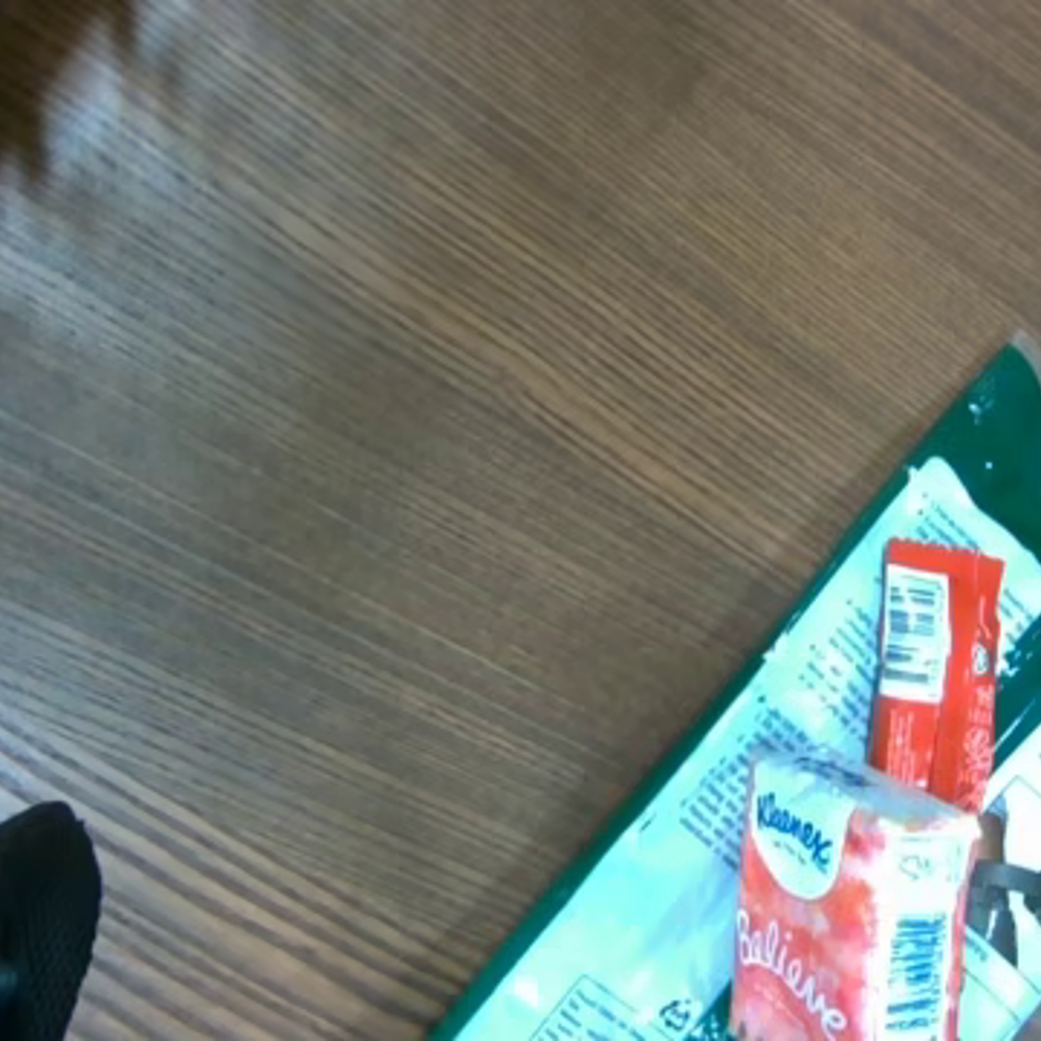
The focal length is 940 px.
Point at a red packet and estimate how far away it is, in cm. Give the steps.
Position in the image: (935, 698)
Endpoints: (879, 671), (994, 681)
Apparent size = √((994 - 879)² + (681 - 671)²) = 115 px
Physical size ≈ 2.9 cm
Depth = focal length · physical size / apparent size = 940 · 2.9 / 115 = 23.7 cm
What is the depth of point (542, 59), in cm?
23.1
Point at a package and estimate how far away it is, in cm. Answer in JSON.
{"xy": [857, 854], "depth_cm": 18.9}
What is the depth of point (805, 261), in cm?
24.6
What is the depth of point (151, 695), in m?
0.216
